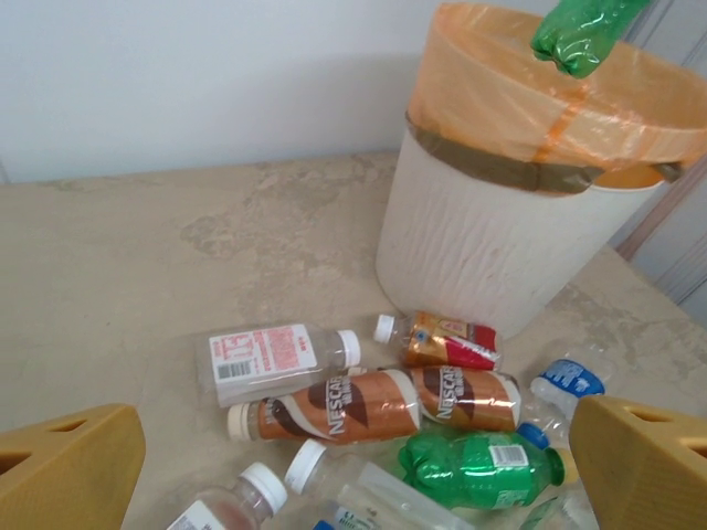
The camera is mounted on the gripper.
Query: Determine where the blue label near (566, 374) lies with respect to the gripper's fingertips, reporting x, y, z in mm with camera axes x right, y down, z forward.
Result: [231, 86, 363]
